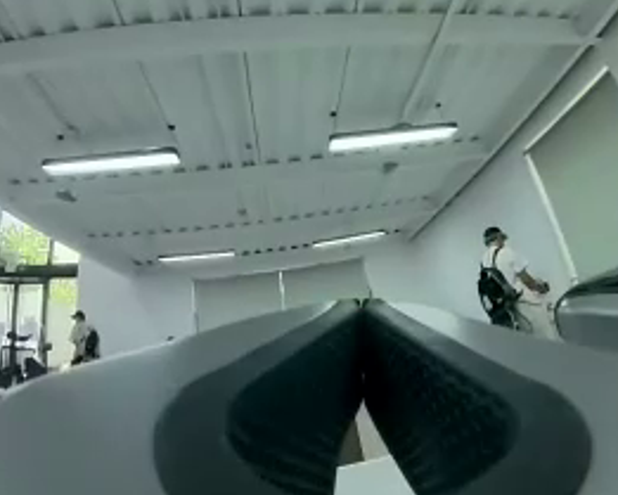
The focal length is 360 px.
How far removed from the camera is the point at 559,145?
3.022 meters

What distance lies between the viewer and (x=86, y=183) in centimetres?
357.2

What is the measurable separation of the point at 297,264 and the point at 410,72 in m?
4.666

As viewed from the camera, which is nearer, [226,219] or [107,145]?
[107,145]

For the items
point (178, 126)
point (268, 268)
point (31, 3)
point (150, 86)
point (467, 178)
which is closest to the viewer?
point (31, 3)

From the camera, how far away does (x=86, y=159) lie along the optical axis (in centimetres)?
260.8

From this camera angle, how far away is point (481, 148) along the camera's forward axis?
382.6 cm

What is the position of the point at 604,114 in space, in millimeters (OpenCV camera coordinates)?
(2621, -993, 2376)

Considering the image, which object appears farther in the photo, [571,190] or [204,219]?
[204,219]

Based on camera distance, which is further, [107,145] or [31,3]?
[107,145]

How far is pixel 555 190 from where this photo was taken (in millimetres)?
3268

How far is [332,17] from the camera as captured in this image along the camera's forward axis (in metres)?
1.846

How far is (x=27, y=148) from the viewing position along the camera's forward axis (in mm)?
2873

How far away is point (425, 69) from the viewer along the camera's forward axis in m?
2.230

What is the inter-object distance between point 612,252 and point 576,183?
75.6 cm

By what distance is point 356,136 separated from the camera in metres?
2.757

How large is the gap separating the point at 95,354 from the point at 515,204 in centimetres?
664.2

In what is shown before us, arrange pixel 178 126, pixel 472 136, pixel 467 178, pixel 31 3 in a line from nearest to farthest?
pixel 31 3 → pixel 178 126 → pixel 472 136 → pixel 467 178

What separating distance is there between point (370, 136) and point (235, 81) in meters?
1.161

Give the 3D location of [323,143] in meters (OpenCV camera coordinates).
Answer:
(0.130, -1.014, 3.432)

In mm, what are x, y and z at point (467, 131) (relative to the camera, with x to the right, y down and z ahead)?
(1785, -1229, 3605)

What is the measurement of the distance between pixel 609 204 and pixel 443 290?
3.851 meters

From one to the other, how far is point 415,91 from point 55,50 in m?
2.517
